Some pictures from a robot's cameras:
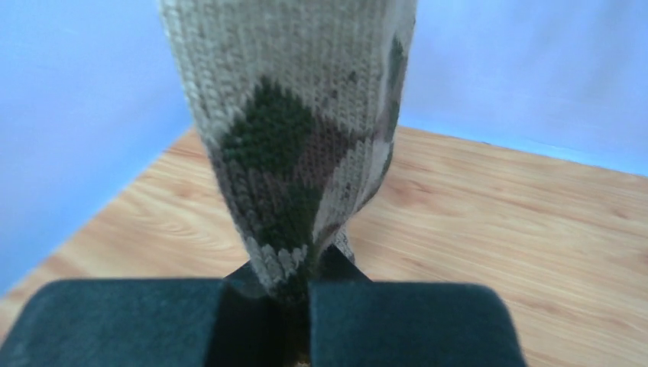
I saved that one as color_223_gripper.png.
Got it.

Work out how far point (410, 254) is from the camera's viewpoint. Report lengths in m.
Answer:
0.420
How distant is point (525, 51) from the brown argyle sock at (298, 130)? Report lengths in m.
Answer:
0.506
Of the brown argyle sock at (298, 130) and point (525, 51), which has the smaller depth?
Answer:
brown argyle sock at (298, 130)
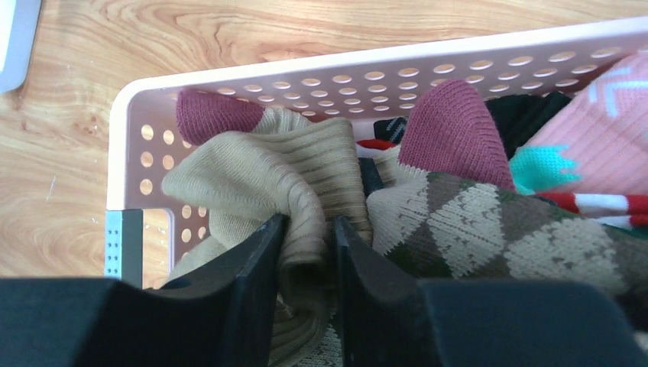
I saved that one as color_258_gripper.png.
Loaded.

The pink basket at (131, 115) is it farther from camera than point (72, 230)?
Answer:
No.
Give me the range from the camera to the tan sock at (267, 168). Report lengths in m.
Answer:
0.141
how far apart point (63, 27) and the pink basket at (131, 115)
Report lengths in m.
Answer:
0.206
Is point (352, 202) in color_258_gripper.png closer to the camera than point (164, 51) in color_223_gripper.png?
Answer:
Yes.
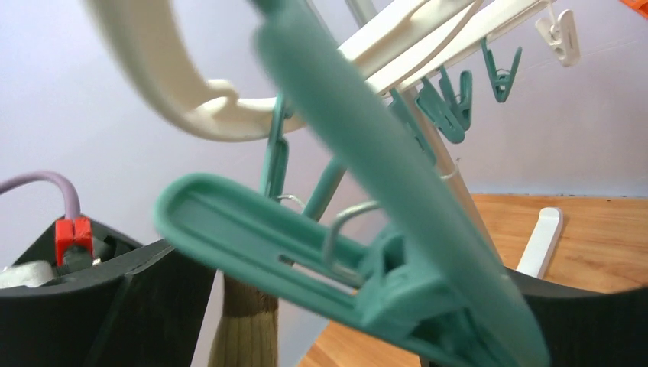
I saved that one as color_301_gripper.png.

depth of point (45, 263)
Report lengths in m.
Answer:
0.139
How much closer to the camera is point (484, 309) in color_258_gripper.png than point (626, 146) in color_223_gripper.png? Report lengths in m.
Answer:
0.442
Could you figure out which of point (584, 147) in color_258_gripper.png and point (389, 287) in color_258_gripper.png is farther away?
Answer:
point (584, 147) in color_258_gripper.png
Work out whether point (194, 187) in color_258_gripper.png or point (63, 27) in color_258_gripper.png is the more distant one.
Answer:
point (63, 27) in color_258_gripper.png
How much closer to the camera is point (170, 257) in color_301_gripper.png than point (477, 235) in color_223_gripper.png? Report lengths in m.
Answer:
0.331
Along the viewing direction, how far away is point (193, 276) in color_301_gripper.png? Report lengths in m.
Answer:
0.118
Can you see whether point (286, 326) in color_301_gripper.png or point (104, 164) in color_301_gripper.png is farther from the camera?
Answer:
point (286, 326) in color_301_gripper.png
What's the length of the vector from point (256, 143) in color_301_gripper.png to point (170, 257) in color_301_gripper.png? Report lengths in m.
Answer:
0.546
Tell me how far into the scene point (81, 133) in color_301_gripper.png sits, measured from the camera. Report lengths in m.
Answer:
0.483
